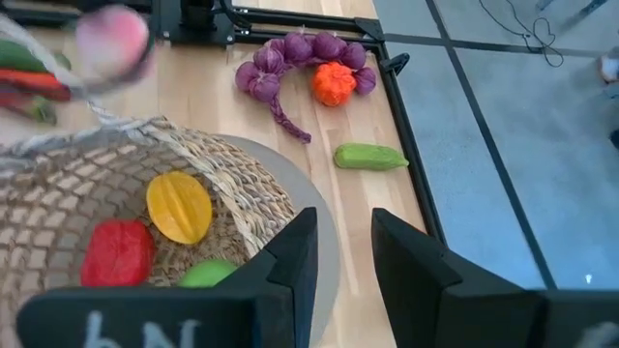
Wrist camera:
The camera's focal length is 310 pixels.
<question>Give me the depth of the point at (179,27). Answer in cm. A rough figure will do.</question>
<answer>approx. 54 centimetres</answer>
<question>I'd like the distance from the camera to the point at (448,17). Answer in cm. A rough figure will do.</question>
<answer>approx. 227 centimetres</answer>
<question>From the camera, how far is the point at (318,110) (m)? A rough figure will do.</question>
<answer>approx. 0.58 metres</answer>
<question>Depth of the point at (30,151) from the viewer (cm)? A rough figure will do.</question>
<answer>approx. 26 centimetres</answer>
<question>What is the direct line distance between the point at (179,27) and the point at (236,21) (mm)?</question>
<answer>approx. 105 millimetres</answer>
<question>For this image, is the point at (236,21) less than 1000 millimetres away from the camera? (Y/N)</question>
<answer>Y</answer>
